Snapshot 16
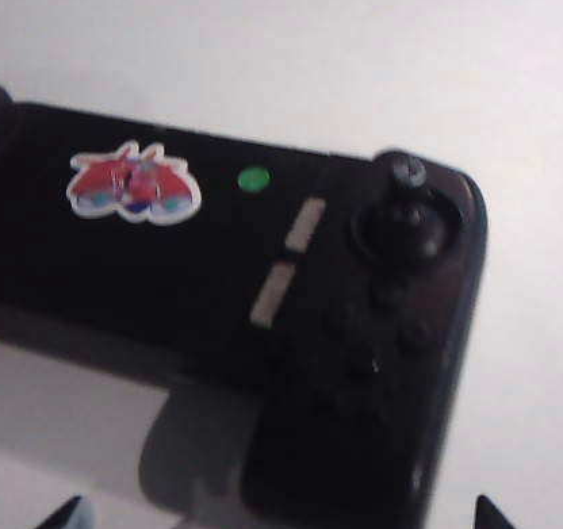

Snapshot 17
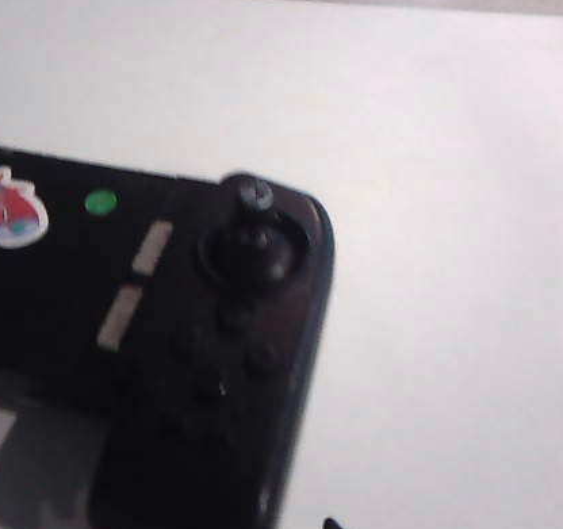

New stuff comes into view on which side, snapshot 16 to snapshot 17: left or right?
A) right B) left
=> A)
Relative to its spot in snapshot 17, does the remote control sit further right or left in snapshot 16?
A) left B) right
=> B)
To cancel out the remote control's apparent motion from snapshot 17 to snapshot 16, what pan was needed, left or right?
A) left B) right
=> B)
